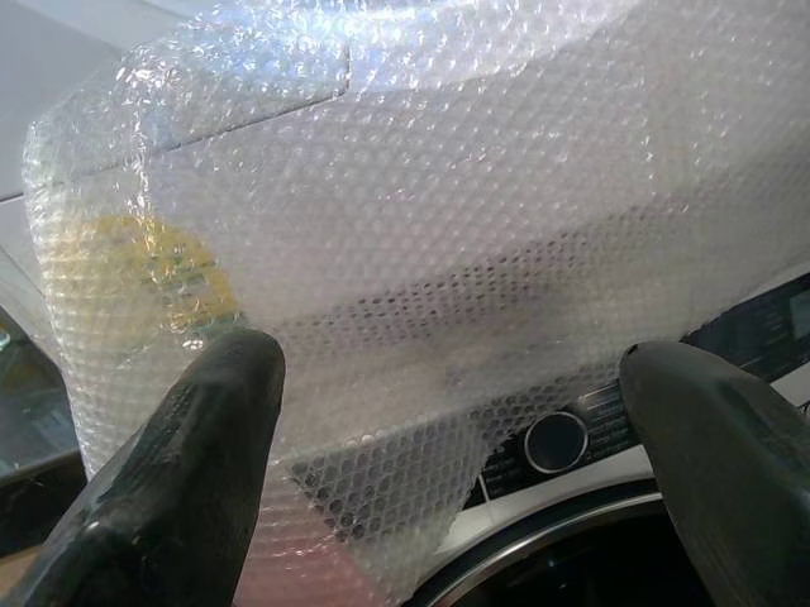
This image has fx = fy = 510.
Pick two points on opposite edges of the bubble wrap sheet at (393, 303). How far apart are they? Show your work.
Actual size ≈ 39.5 cm
Edges: (48, 303), (732, 303)
Size in the image = 732 - 48 = 684 px
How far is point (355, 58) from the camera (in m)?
0.208
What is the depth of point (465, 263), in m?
0.260
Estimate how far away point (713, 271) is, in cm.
30.6
